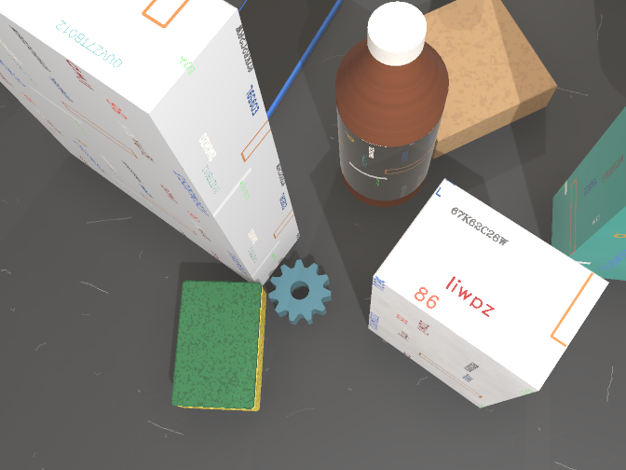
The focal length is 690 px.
### Give me the depth of the spot at pixel (435, 161).
53.3 centimetres

### What's the distance from my viewpoint to the spot at pixel (306, 254)?
51.8 centimetres

### what is distance of the gear @ (300, 280) to the camera
49.5 centimetres

### farther from camera: the box @ (480, 298) than the bottle @ (389, 107)? (yes/no)
no

### Which is at a greater distance from the camera, the spot at pixel (18, 88) or the spot at pixel (524, 131)?
the spot at pixel (524, 131)

